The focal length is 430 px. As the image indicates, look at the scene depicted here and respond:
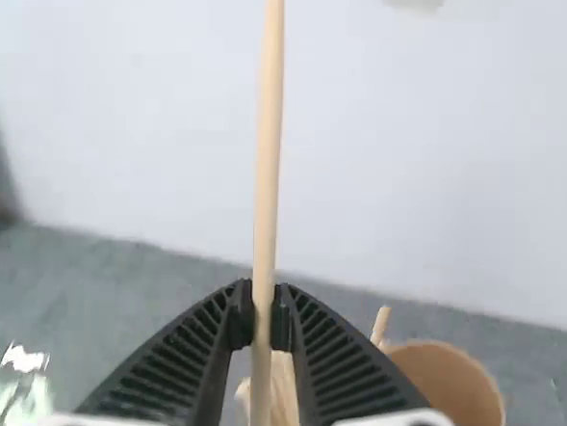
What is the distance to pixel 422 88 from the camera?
1.405 feet

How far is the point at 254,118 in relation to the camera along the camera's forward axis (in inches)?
19.54

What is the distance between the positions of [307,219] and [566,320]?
33.5 cm

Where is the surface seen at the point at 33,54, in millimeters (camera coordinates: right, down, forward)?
(-300, -190, 527)

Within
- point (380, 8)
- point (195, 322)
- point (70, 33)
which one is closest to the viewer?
point (195, 322)

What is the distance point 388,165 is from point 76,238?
423 millimetres

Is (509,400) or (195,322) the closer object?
(195,322)

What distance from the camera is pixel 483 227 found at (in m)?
0.49

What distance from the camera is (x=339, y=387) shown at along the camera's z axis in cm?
8.7

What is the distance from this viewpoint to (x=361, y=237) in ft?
1.78

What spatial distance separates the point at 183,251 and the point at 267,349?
48.3 cm

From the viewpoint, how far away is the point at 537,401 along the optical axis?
0.43 metres

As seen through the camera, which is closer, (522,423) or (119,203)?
(522,423)

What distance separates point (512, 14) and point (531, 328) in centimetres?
34.8

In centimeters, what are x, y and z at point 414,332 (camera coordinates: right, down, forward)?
(15.0, 13.6, 49.8)

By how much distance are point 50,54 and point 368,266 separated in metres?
0.47

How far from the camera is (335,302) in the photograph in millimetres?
528

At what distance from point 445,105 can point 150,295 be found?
0.39 metres

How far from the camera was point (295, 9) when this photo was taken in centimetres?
42.1

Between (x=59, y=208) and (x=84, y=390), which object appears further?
(x=59, y=208)

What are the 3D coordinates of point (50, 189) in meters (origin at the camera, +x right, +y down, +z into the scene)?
(-0.338, -0.034, 0.642)

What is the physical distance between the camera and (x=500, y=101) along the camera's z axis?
1.365 feet

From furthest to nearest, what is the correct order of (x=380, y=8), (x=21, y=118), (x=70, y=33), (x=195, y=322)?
(x=21, y=118), (x=70, y=33), (x=380, y=8), (x=195, y=322)
